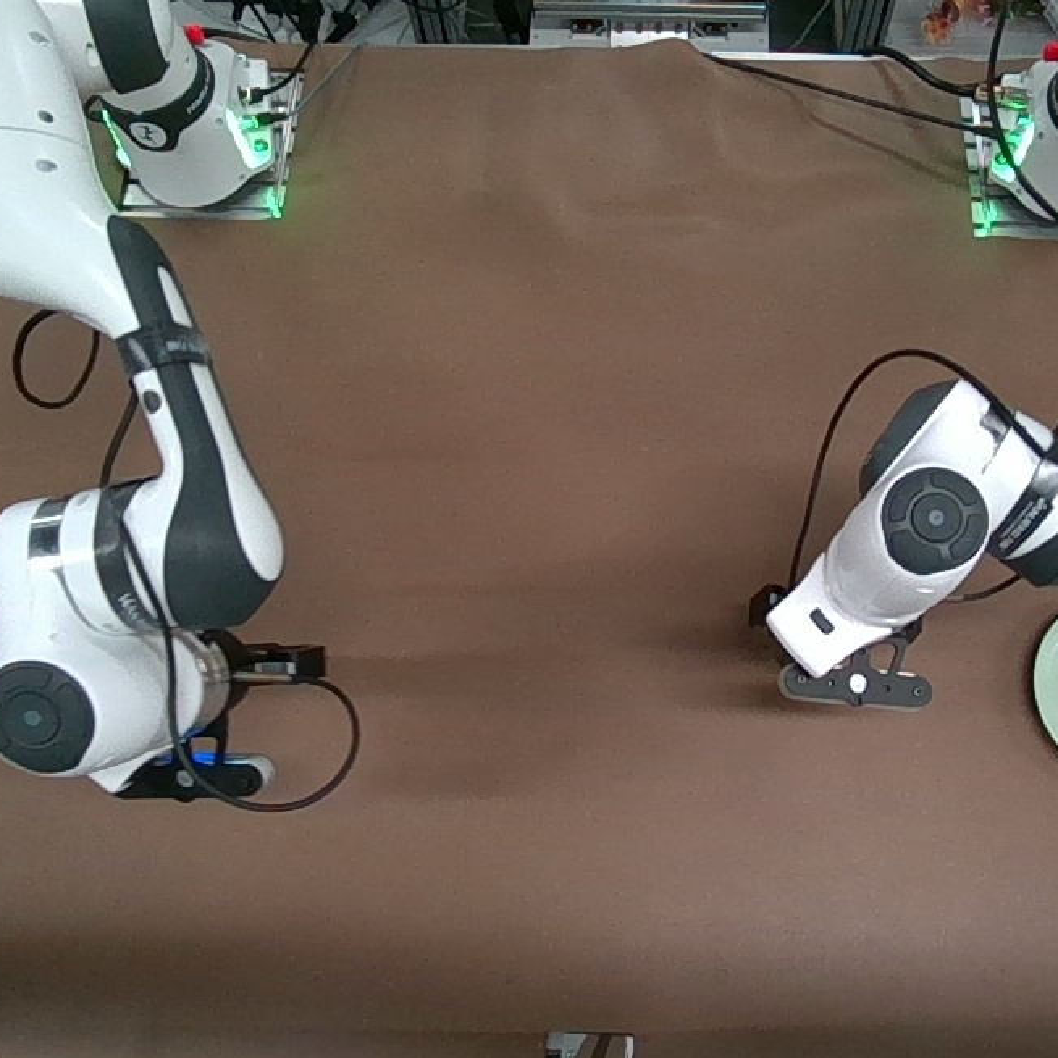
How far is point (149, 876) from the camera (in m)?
1.01
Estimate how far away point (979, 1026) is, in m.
0.97
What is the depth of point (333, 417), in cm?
117.3
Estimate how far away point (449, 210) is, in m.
1.26
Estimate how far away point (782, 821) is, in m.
1.03
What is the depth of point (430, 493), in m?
1.14
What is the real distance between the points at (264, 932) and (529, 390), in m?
0.62
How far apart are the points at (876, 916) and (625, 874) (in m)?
0.24
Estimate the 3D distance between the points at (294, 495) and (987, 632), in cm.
74.9
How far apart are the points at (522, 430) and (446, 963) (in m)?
0.56
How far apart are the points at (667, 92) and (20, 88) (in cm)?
84.7
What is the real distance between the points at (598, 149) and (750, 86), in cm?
20.3
